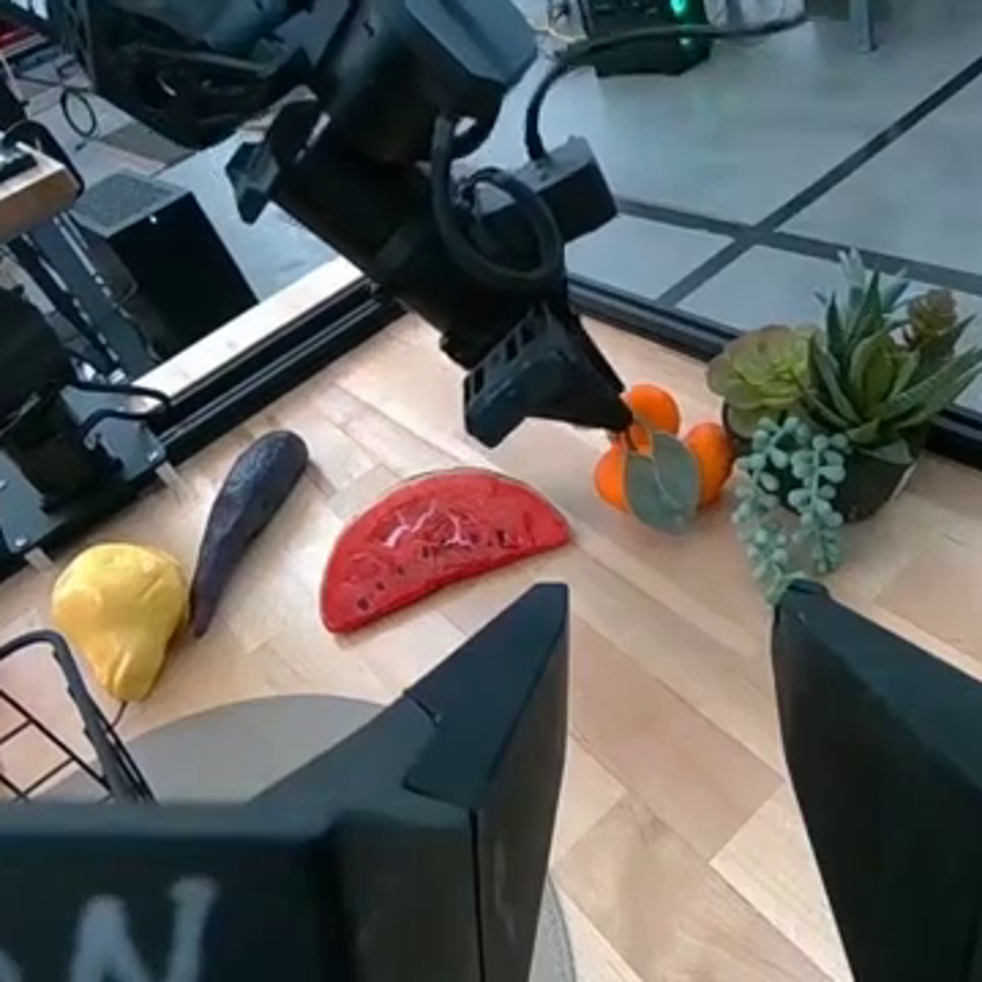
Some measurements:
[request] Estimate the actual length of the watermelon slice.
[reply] approx. 134 millimetres
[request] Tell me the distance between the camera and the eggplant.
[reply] approx. 626 millimetres
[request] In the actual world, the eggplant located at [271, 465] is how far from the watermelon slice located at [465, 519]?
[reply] approx. 195 millimetres
